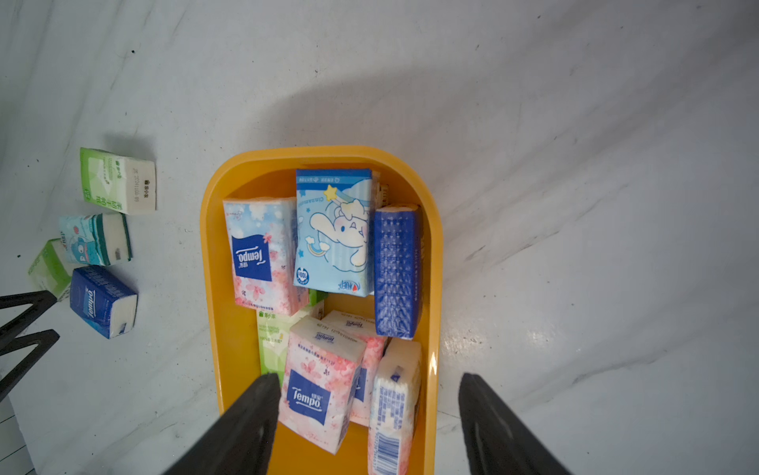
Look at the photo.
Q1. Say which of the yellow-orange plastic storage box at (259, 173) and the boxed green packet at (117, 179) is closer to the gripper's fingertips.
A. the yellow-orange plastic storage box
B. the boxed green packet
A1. A.

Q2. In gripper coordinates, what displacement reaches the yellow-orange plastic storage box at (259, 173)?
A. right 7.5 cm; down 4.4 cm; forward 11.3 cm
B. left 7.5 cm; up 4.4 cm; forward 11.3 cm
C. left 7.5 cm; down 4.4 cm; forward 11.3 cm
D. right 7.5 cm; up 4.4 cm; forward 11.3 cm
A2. B.

